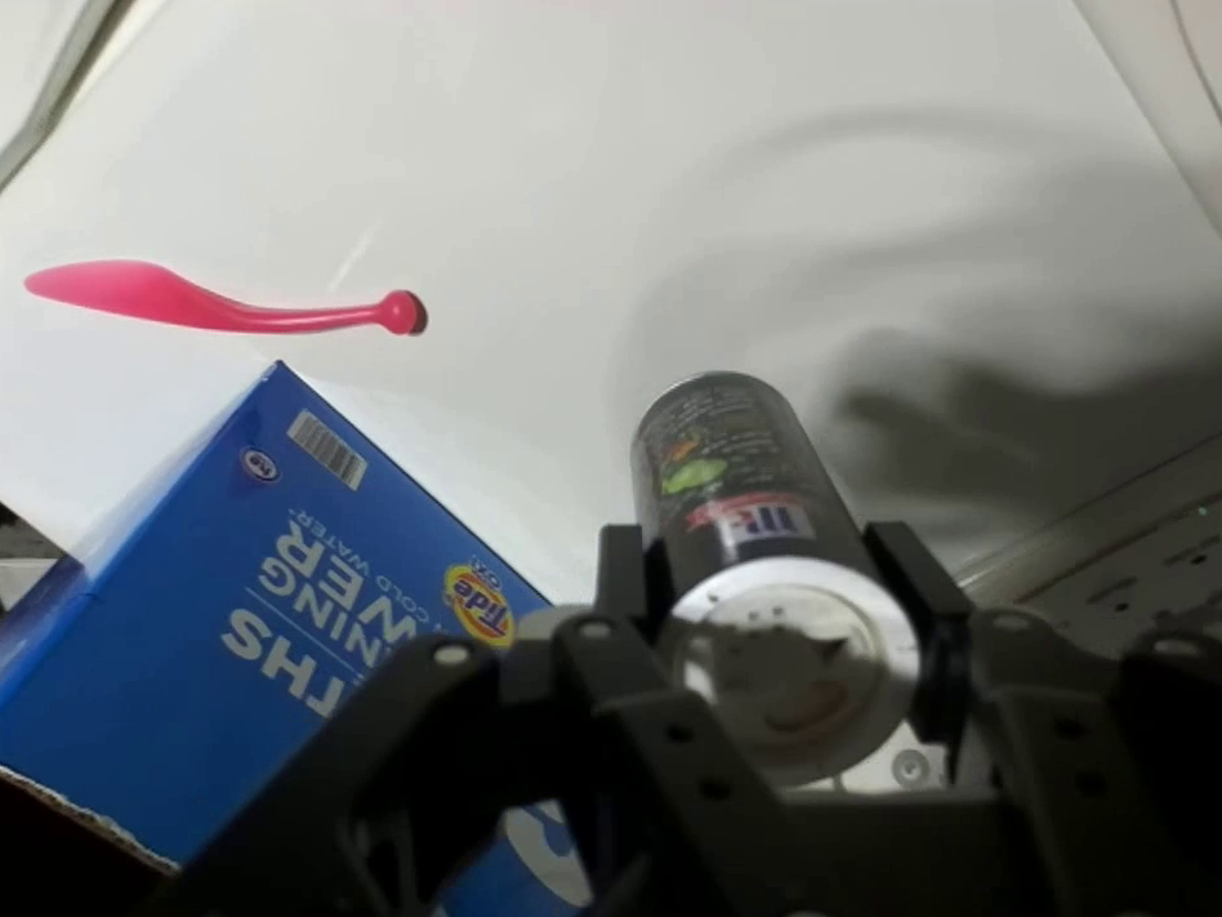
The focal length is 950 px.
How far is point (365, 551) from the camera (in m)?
0.409
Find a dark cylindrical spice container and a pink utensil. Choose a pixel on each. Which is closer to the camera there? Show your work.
Dark cylindrical spice container: at (730, 450), depth: about 17.2 cm
Pink utensil: at (205, 298), depth: about 44.0 cm
Depths: 17.2 < 44.0
Closer to the camera: dark cylindrical spice container
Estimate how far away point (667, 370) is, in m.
0.437
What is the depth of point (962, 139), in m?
0.375
